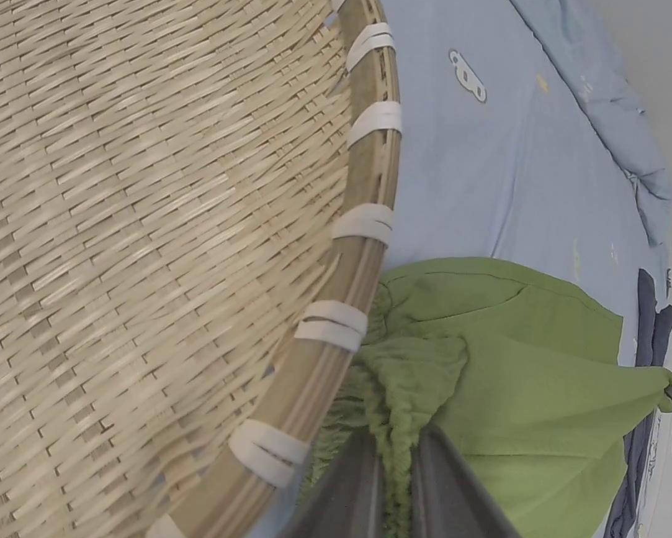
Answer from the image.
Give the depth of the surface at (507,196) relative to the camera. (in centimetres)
Estimated at 23.9 cm.
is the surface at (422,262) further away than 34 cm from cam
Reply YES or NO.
NO
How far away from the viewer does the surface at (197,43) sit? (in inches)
Looks like 4.2 in.
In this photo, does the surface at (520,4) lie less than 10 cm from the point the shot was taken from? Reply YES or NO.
NO
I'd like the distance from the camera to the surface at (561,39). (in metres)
Approximately 0.365 m.
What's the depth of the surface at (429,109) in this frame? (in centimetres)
About 20.0 cm from the camera.
